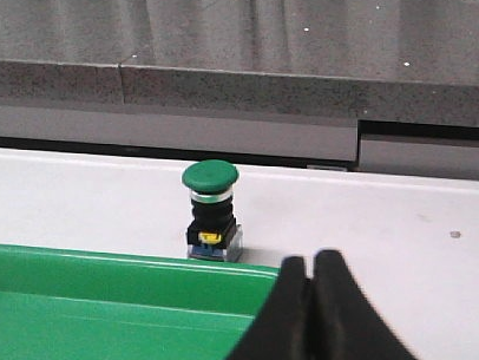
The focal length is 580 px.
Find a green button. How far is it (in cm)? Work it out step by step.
Location: (209, 176)
Opposite edges: (182, 176), (237, 176)
Size in pixels = 237 - 182 = 55 px
Actual size: about 3.7 cm
Distance from the camera = focal length * actual size / size in pixels = 580 * 3.7 / 55 = 39.0 cm
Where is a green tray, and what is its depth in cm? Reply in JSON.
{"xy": [57, 341], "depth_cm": 35.6}
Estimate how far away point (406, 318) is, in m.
0.381
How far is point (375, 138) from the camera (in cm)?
55.2
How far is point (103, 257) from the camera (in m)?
0.390
